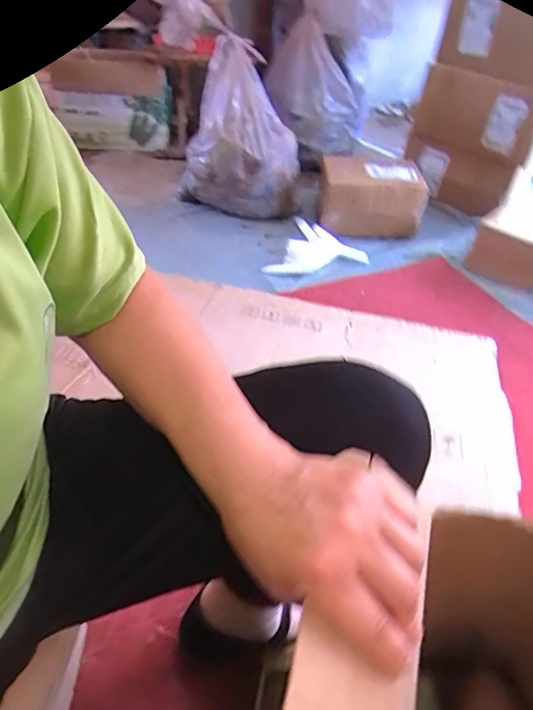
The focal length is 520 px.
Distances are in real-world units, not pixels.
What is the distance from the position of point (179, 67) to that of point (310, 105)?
45.0cm

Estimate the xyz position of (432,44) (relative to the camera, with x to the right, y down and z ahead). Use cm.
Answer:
(67.5, -126.2, 210.9)

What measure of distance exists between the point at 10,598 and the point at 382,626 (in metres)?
0.227

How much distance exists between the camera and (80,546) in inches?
19.54

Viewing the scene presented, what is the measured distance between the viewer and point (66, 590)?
48.8 centimetres

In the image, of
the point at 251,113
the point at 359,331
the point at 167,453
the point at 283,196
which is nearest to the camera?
the point at 167,453

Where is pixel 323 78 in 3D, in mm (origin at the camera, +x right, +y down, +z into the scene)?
(180, -868, 1631)

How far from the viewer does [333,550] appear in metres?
0.247

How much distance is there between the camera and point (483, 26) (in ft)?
4.653

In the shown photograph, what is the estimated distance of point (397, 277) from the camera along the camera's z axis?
1.345m

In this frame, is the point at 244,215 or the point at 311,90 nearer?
the point at 244,215

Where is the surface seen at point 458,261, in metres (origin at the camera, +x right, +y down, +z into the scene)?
(0.510, -0.248, 1.377)

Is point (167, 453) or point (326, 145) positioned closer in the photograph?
point (167, 453)

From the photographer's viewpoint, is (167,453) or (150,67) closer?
(167,453)

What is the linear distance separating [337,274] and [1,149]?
1141 millimetres

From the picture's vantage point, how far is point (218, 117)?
4.268 ft

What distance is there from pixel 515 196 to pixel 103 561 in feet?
6.561

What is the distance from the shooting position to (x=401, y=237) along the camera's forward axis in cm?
143.1

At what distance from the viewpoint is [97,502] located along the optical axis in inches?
19.90

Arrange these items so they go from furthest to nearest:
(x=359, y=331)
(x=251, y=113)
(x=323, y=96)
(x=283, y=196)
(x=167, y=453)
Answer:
(x=323, y=96), (x=283, y=196), (x=251, y=113), (x=359, y=331), (x=167, y=453)

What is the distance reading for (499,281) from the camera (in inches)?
54.28

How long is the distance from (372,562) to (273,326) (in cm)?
87.4

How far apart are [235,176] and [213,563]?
1107 mm
